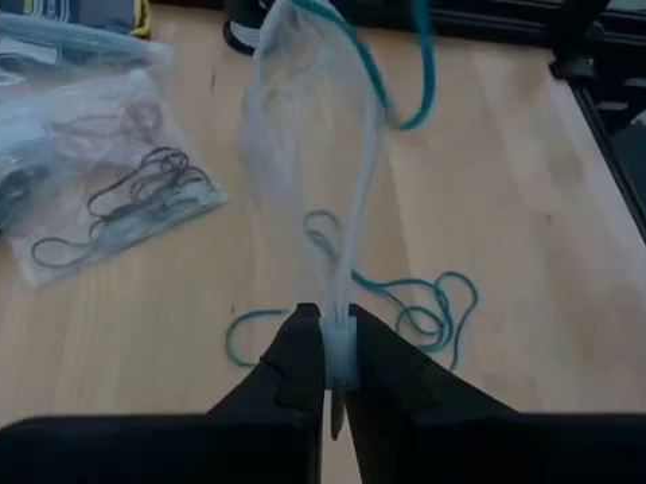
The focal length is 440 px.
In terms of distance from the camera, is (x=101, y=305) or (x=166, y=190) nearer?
(x=101, y=305)

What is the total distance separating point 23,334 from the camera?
0.28 m

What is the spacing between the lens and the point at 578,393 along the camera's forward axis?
1.131 feet

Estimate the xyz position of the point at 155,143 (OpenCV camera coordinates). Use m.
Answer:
(-0.145, -0.085, 0.367)

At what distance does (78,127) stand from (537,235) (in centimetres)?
41.6

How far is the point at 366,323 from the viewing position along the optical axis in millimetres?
92

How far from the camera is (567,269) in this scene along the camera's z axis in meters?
0.40

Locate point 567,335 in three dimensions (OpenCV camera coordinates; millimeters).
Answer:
(200, 77, 369)

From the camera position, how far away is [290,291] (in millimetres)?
337

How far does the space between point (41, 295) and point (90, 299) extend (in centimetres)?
3.4

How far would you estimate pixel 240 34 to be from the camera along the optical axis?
45.4cm

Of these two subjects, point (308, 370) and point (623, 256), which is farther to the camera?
point (623, 256)

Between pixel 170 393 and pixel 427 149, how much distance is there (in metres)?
0.32

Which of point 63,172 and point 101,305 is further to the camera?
point 63,172

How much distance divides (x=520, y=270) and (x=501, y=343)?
7.4 cm

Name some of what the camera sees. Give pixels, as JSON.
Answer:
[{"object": "teal rubber band", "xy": [427, 89]}]

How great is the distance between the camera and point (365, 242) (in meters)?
0.37

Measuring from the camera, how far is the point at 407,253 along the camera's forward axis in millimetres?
376
